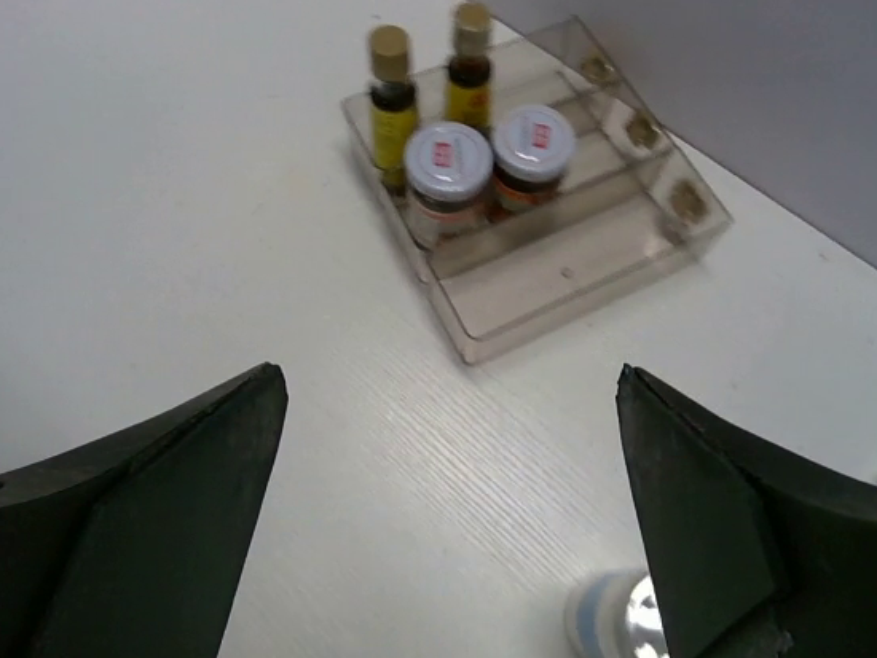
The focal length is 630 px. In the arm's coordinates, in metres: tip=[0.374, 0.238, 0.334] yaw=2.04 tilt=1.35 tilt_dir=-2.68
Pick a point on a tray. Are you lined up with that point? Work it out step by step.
Tray: at (633, 214)
Where the gripper would land if it went straight down: (437, 538)
Offset right in the image: about 0.162 m
Offset up in the image: about 0.273 m
Image right, in the arm's axes = (cos(yaw), sin(yaw)) = (cos(2.04), sin(2.04)) = (-0.452, 0.892)
Image up, in the arm's axes = (-sin(yaw), cos(yaw)) = (-0.892, -0.452)
Move = offset right * image right + offset up * image up = 0.162 * (-0.452, 0.892) + 0.273 * (-0.892, -0.452) = (-0.317, 0.021) m
Target = tip + move = (0.374, 0.238) + (-0.317, 0.021) = (0.057, 0.259) m
Length of the move = sqrt((-0.317)^2 + 0.021^2) = 0.318 m
Lined up (within 0.02 m)? 0.318 >= 0.02, so no
